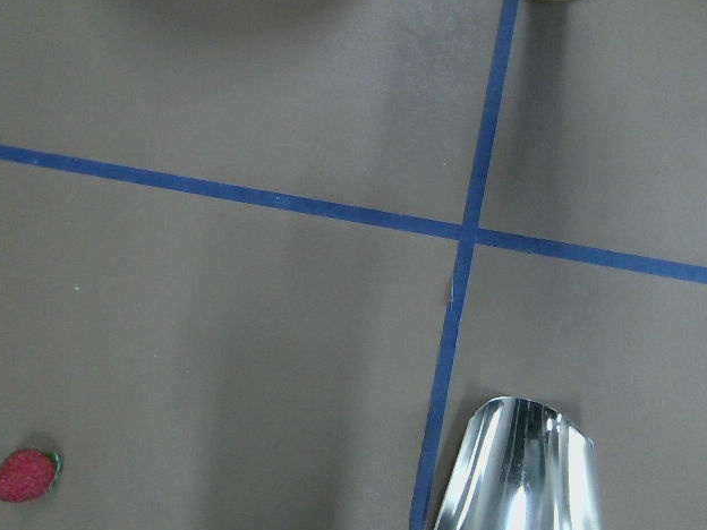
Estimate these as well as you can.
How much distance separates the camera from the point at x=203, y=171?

~34.4 centimeters.

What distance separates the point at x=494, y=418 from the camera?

~31.9 centimeters.

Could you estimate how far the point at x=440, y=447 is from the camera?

~32.7 centimeters.

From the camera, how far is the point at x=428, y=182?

~33.7 centimeters.

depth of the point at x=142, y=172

~34.5 centimeters.

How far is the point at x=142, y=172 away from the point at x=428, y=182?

~18.8 centimeters.

